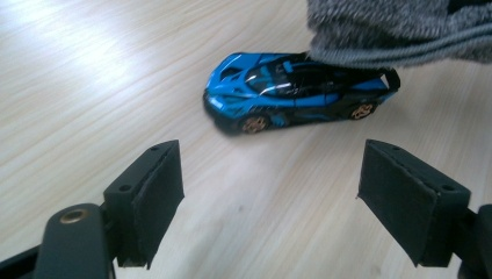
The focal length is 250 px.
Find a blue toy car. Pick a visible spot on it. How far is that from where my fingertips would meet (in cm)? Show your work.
Where the fingertips would meet: at (267, 156), depth ≈ 11.4 cm
Blue toy car: at (290, 92), depth ≈ 18.6 cm
Forward = object depth - fingertip depth = 18.6 - 11.4 = 7.2 cm
Right of the fingertips ≈ 2.3 cm
Down from the fingertips ≈ -4.2 cm
Distance = sqrt(forward^2 + right^2 + down^2) = sqrt(7.2^2 + 2.3^2 + (-4.2)^2) = 8.6 cm
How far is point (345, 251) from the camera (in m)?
0.150
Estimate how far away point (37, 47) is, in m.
0.226
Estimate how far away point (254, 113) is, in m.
0.177
